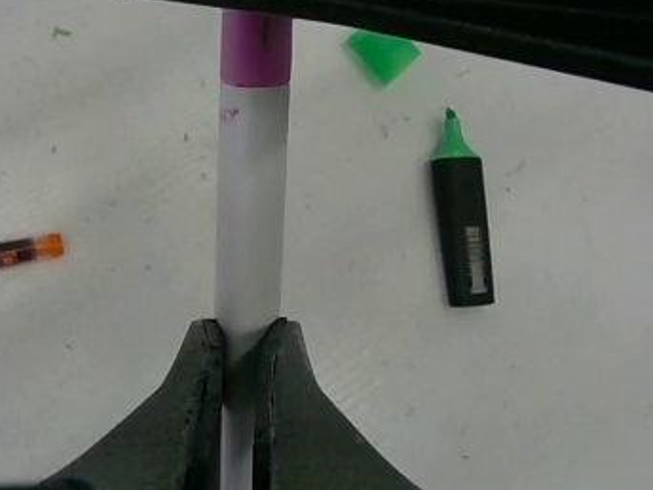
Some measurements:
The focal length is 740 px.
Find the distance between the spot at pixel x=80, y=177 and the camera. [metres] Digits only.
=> 0.303
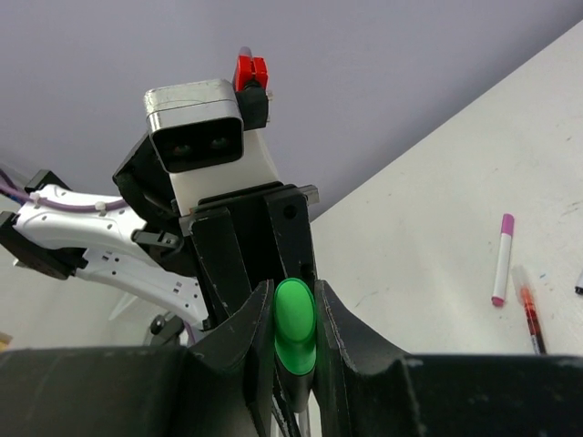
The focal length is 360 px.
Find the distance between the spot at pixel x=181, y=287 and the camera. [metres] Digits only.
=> 0.511
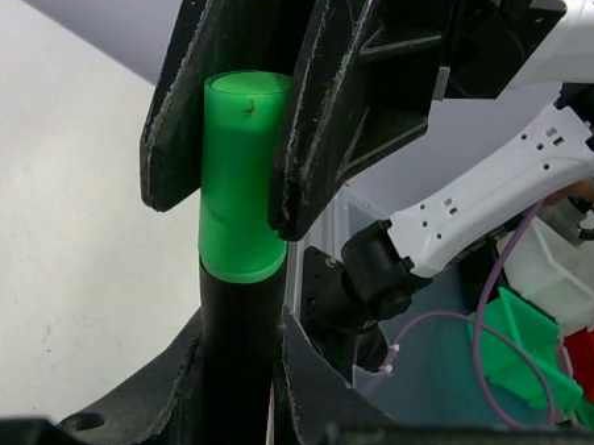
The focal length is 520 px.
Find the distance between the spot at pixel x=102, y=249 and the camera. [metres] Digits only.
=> 0.479
